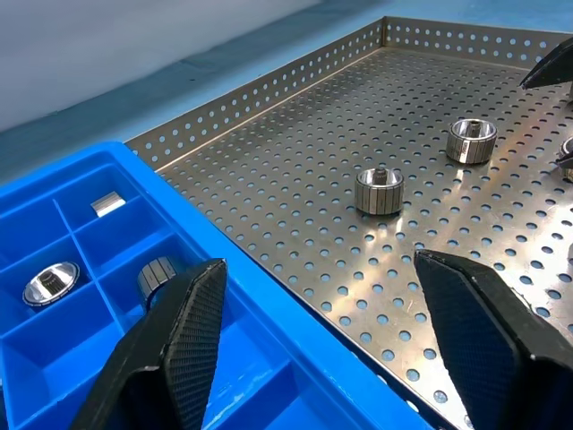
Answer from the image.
Is pixel (532, 186) further away from the camera than pixel (144, 364)? Return a boolean.
true
What is the distance between the camera and pixel (332, 245)?
roughly 258 millimetres
Distance from pixel (430, 227) to pixel (532, 186)?
roughly 90 millimetres
Please give distance of pixel (283, 43) from pixel (332, 245).
roughly 472 millimetres
For this image, determine the depth of pixel (200, 375).
roughly 79 millimetres
Please tell me the depth of pixel (522, 63) as seen from the camera.
roughly 406 millimetres
